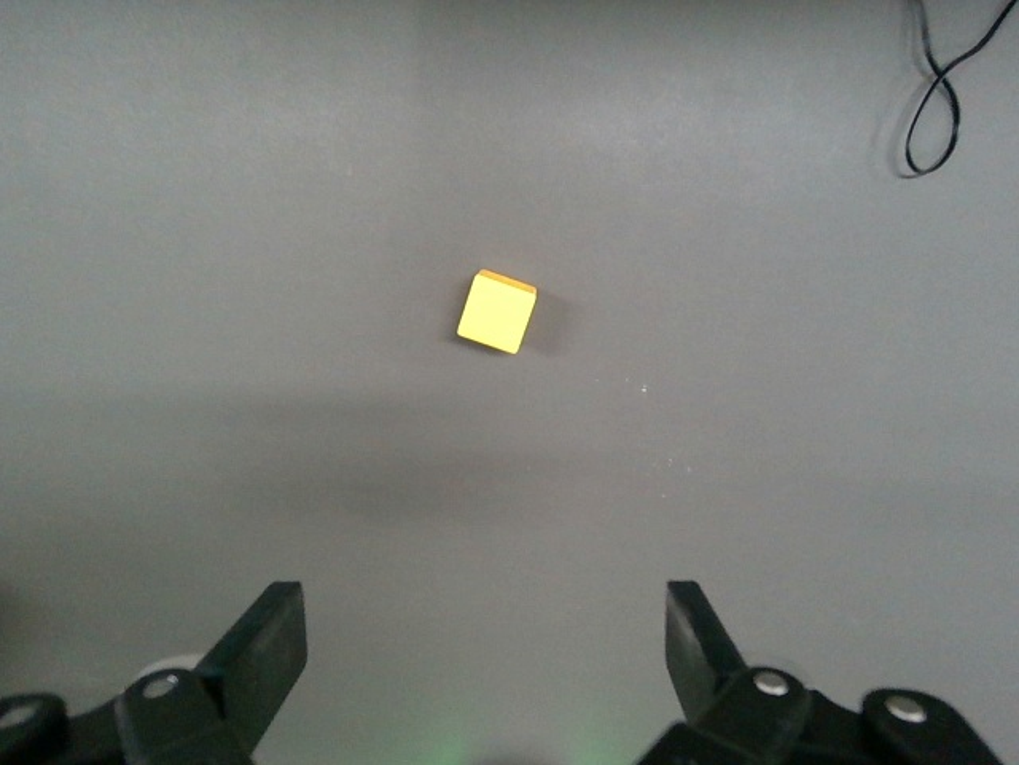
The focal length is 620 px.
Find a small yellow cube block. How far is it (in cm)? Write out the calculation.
Pixel: (500, 302)
Edges: (486, 345), (508, 277)
Apparent size = sqrt((508 - 486)^2 + (345 - 277)^2) = 71 px
Actual size ≈ 5.6 cm
Depth = focal length * actual size / apparent size = 620 * 5.6 / 71 = 48.9 cm
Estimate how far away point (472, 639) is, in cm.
62.0
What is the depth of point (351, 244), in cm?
52.3
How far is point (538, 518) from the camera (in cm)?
58.4
